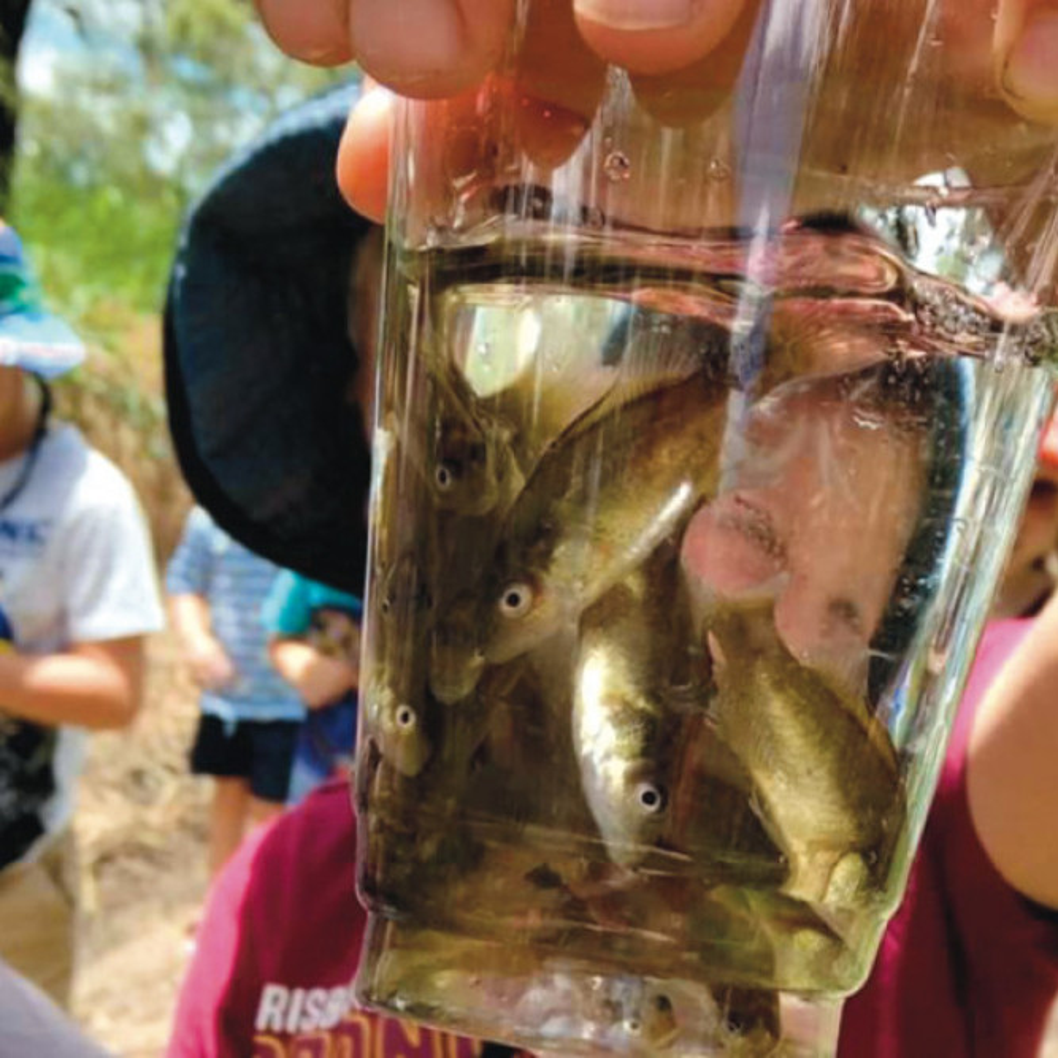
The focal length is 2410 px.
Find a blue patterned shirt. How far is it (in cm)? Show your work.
Position in the image: (233, 621)
Endpoints: (195, 508), (267, 719)
Size in pixels = √((267 − 195)² + (719 − 508)²) = 223 px
Actual size ≈ 43.1 cm
Depth = focal length × actual size / size in pixels = 2410 × 43.1 / 223 = 465.8 cm
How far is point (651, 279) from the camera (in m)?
1.925
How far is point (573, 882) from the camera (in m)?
1.922
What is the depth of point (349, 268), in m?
2.748
